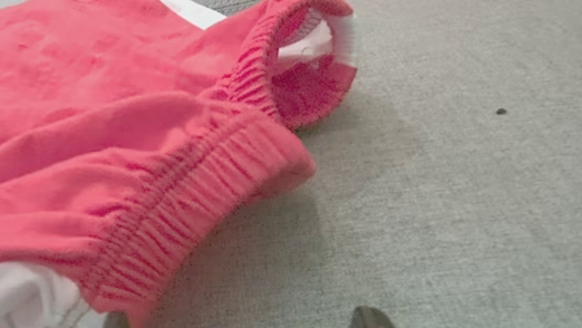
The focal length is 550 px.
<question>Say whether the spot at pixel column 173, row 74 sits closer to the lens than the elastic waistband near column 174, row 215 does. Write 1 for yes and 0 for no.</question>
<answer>0</answer>
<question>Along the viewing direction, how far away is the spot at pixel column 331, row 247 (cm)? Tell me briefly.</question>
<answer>Approximately 16.6 cm.</answer>
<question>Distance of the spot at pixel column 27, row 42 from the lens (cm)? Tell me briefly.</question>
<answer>About 24.4 cm.</answer>
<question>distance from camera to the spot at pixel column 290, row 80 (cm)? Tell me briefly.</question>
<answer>Maybe 21.5 cm.</answer>
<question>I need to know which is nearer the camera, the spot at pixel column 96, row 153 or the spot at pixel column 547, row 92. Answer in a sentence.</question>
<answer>The spot at pixel column 96, row 153 sits closer.</answer>
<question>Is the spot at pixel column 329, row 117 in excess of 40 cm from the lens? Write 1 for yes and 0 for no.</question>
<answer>0</answer>
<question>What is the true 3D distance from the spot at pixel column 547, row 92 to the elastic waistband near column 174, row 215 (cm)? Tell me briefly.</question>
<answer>Looks like 16.3 cm.</answer>
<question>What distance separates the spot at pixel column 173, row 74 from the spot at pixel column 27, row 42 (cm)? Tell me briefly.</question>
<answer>About 7.8 cm, straight-line.</answer>
